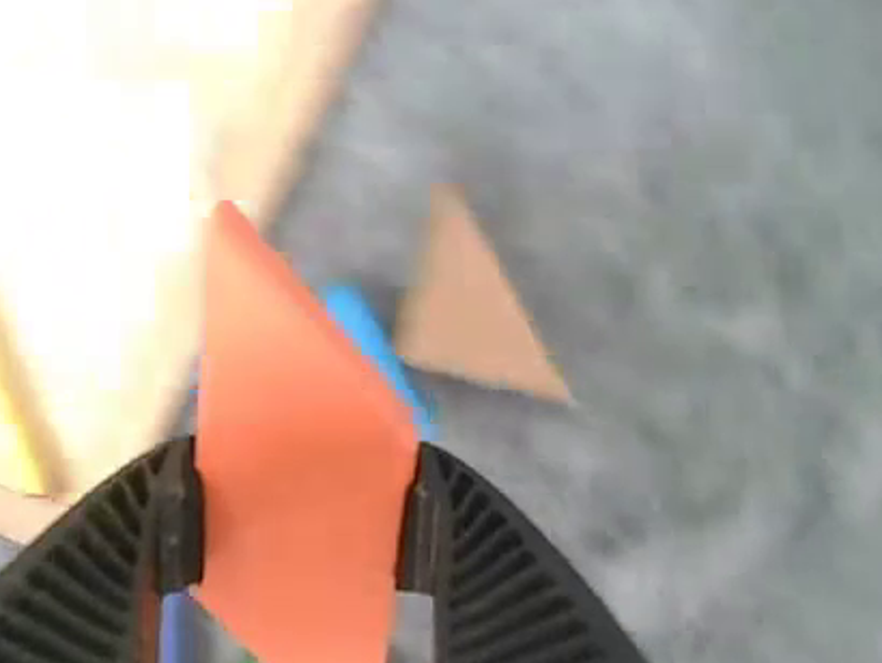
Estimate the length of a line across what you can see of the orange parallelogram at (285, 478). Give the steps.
True size ≈ 2.6 cm
Endpoints: (197, 472), (410, 487)
Apparent size = sqrt((410 - 197)^2 + (487 - 472)^2) = 214 px
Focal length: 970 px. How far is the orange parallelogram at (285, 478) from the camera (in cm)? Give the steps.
Depth = focal length * true size / apparent size = 970 * 2.6 / 214 = 11.8 cm
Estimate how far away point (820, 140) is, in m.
0.188
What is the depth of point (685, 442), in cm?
19.7
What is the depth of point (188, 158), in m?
0.173
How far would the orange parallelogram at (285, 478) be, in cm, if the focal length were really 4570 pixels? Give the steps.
Depth = focal length * true size / apparent size = 4570 * 2.6 / 214 = 55.5 cm
